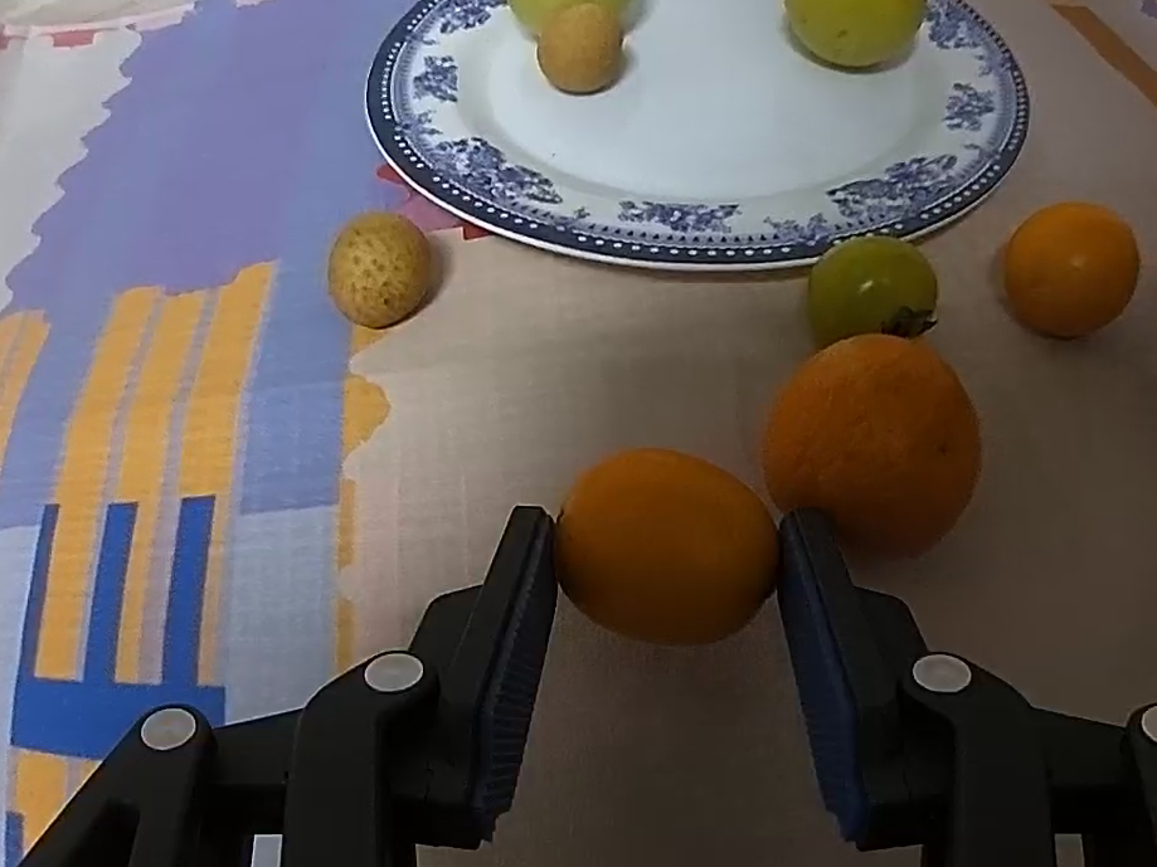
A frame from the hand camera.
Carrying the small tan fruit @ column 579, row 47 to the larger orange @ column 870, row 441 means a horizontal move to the right in the frame.
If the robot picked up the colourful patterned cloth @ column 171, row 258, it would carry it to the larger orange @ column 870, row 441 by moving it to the right in the frame.
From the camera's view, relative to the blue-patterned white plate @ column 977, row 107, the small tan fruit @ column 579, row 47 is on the left.
